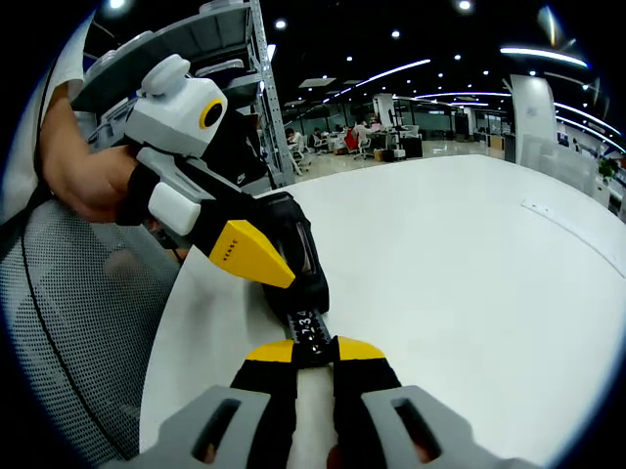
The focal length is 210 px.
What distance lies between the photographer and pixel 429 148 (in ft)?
13.981

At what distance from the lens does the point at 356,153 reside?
484.4cm

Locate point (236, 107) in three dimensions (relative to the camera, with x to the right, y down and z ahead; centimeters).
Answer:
(-57.7, -94.7, 116.7)

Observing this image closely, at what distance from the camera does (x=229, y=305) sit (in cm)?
18.0

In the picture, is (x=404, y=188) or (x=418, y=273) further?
(x=404, y=188)

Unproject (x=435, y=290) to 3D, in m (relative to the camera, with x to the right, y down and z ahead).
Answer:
(0.099, 0.042, 0.150)

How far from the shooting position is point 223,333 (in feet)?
0.489

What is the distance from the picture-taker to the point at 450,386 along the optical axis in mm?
79

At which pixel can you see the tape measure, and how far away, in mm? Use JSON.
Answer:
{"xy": [298, 245], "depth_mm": 130}

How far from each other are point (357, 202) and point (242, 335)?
281 mm

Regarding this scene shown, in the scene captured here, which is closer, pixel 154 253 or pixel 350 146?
pixel 154 253

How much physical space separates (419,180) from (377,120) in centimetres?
574.3

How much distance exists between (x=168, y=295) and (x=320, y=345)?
229 mm

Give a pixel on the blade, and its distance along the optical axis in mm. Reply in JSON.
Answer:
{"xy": [311, 331], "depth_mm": 121}

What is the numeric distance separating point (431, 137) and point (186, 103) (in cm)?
661.0

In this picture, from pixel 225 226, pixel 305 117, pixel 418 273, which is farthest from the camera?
pixel 305 117

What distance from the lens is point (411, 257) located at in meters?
0.194

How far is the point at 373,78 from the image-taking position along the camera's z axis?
14.545 ft

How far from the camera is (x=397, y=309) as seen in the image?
14.4 centimetres
